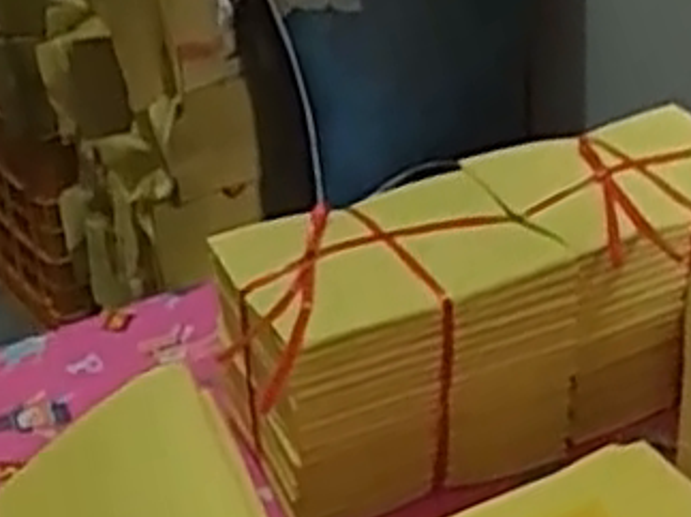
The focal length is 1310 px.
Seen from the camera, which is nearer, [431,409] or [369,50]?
[431,409]

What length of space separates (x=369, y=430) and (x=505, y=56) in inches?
42.24

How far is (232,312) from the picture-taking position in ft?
2.25

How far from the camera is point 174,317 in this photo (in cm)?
85.9

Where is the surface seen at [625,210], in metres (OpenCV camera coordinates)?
(0.149, -0.026, 0.703)

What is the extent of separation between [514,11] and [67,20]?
1.860 feet

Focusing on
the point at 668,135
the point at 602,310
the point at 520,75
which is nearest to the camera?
the point at 602,310

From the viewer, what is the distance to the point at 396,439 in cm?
67.0

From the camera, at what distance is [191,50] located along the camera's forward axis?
1.45 m

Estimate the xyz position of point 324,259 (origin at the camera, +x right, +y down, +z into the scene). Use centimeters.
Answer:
(-1.1, 0.0, 67.1)

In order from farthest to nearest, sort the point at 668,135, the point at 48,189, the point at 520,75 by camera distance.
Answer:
the point at 48,189
the point at 520,75
the point at 668,135

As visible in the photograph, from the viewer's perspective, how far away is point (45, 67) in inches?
70.24

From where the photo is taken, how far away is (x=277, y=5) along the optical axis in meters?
1.42

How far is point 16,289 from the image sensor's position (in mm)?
2265

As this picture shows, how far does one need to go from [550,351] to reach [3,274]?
1.74m

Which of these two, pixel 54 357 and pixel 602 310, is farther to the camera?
pixel 54 357

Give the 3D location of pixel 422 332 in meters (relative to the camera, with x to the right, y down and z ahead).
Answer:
(0.037, 0.036, 0.639)

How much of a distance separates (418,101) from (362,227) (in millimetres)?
1003

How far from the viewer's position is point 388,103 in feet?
5.39

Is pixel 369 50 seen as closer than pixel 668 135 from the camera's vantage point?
No

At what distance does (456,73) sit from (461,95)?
47mm

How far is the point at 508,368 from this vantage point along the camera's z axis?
678 millimetres

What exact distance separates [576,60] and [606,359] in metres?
1.09
